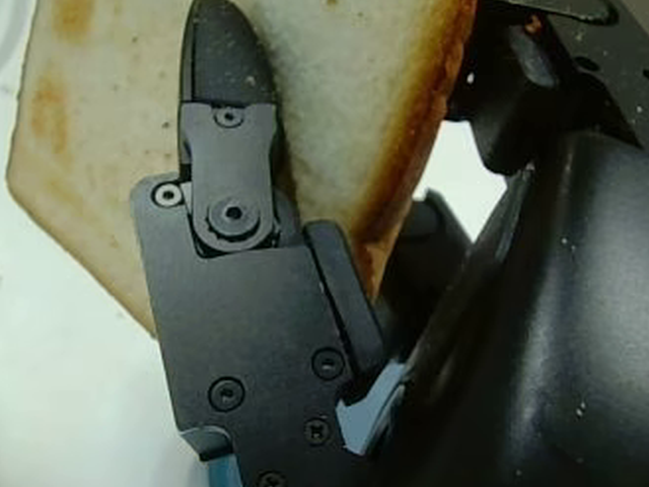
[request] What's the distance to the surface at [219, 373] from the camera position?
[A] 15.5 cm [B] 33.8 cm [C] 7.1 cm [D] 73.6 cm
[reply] [C]
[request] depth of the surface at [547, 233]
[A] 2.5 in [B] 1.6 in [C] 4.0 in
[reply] [A]
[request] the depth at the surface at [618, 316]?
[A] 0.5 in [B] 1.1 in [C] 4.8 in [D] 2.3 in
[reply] [D]
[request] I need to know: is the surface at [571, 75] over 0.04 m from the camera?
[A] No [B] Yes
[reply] [B]
